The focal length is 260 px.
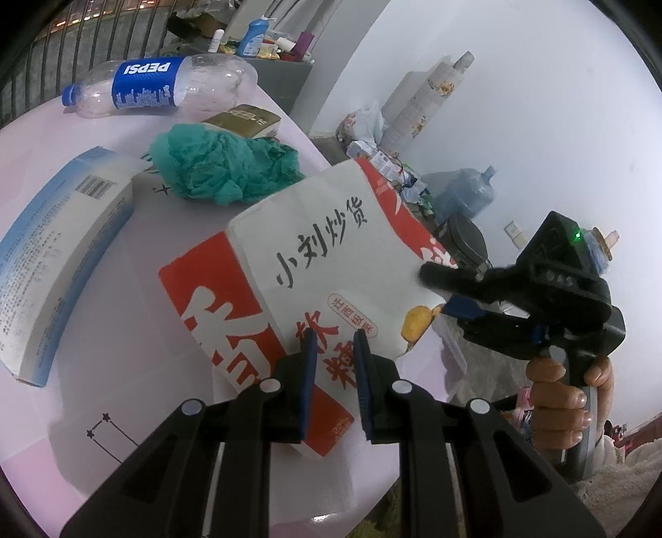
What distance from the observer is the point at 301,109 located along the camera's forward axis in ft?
3.86

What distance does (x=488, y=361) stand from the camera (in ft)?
3.28

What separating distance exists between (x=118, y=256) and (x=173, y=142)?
0.235ft

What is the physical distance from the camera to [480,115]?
1041mm

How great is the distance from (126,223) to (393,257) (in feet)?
0.54

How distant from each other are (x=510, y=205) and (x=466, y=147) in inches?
17.38

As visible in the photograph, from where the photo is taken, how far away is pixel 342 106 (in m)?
1.20

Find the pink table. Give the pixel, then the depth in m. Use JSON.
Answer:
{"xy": [124, 373], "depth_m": 0.091}

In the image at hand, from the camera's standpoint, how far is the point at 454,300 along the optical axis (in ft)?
0.52

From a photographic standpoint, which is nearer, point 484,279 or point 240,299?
point 240,299

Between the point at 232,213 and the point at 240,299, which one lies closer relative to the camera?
the point at 240,299

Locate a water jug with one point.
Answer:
(468, 190)

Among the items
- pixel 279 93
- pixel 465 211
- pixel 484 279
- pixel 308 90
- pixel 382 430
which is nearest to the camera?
pixel 382 430

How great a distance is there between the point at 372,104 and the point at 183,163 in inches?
61.56

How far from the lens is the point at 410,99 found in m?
1.20

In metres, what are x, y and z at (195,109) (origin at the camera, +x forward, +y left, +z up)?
(0.188, 0.136, 0.171)

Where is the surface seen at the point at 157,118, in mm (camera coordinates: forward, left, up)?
(174, 175, 162)

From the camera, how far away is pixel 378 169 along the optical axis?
1229mm

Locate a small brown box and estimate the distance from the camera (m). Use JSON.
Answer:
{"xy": [244, 120], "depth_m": 0.182}

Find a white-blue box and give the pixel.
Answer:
(58, 257)

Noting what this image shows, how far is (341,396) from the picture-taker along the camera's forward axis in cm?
11.4

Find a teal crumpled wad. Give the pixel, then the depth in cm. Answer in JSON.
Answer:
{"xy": [224, 166], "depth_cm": 12.5}

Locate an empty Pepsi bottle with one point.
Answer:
[161,85]
